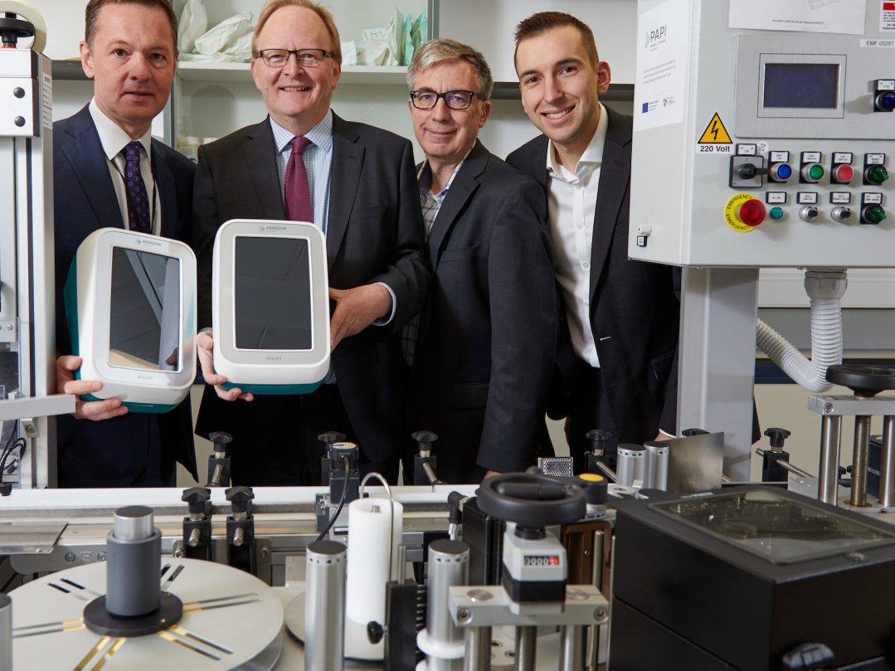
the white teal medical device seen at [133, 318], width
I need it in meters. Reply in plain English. It measures about 0.21m.
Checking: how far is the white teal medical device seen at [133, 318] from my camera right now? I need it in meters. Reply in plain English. 1.72m, roughly.
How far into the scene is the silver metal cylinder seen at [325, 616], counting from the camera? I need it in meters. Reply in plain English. The silver metal cylinder seen at [325, 616] sits about 1.10m away.
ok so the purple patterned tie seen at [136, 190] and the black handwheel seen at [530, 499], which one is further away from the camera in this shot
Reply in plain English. I think the purple patterned tie.
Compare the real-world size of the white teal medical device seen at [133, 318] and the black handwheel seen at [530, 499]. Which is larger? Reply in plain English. Looks like the white teal medical device.
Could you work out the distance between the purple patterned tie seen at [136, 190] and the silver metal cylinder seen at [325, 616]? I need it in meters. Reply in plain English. That's roughly 1.33m.
